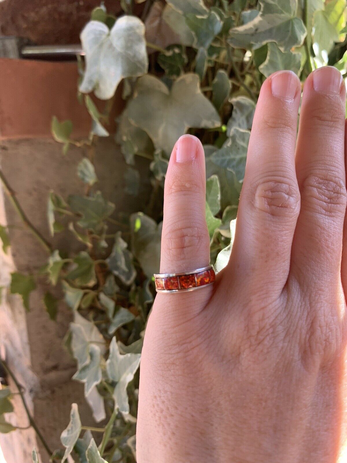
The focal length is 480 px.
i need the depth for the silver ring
0.155 meters

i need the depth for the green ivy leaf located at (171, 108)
0.233 meters

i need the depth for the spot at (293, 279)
0.163 meters

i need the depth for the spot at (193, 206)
0.159 meters

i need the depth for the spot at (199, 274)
0.155 meters

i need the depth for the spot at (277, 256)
0.156 meters

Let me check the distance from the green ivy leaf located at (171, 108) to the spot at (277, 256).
0.109 meters

